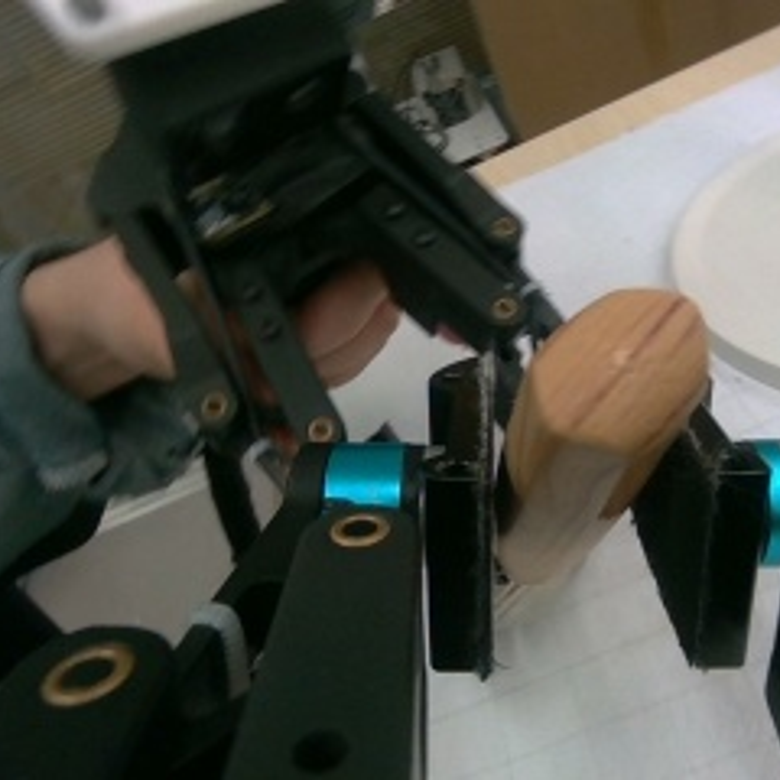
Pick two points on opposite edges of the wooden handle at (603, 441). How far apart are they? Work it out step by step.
Physical span ~ 1.9 cm
Edges: (523, 387), (649, 473)
Span in the image = sqrt((649 - 523)**2 + (473 - 387)**2) = 153 px
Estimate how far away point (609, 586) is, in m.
0.23
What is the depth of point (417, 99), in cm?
209.8
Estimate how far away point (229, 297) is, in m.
0.16
